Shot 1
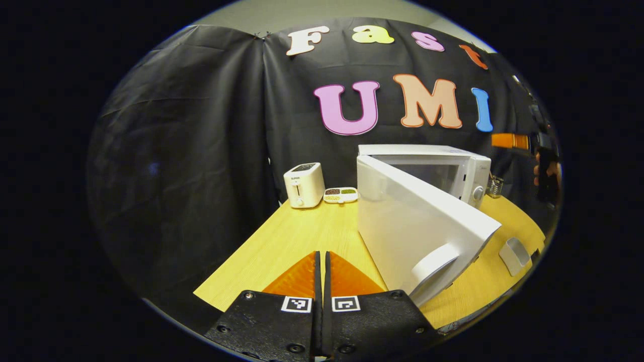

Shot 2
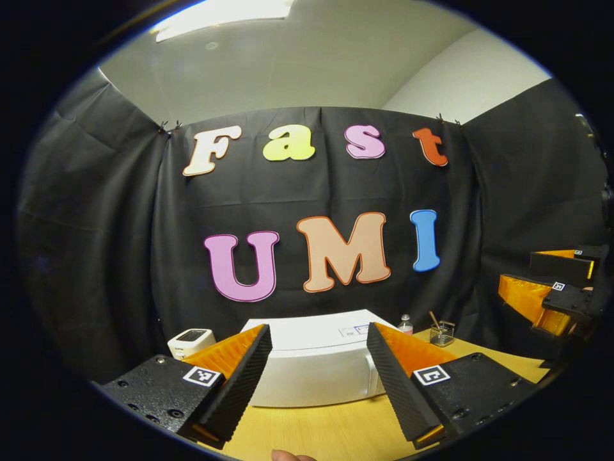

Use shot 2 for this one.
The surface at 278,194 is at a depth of 77 cm.
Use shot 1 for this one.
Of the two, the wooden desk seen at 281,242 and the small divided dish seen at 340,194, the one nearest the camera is the wooden desk.
